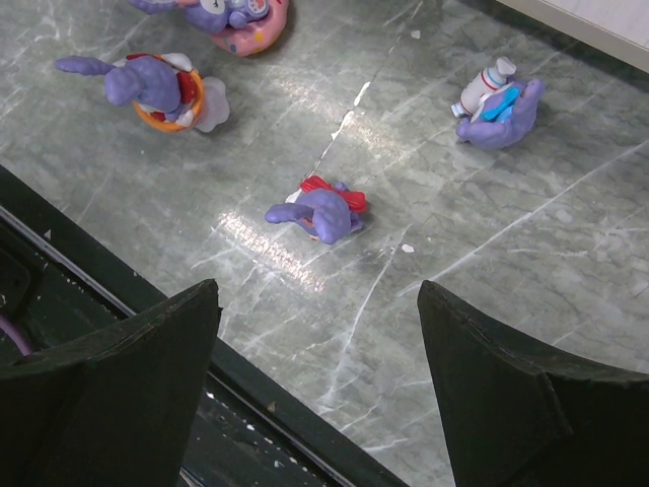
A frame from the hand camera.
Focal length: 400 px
| the surface at (581, 306) depth estimate (mm) | 247 |
| the surface at (302, 398) observed depth (mm) | 285 |
| closest between the surface at (357, 307) and the surface at (58, 85) | surface at (357, 307) |
| direct distance the surface at (222, 297)–the surface at (302, 398) (mm) | 94 |
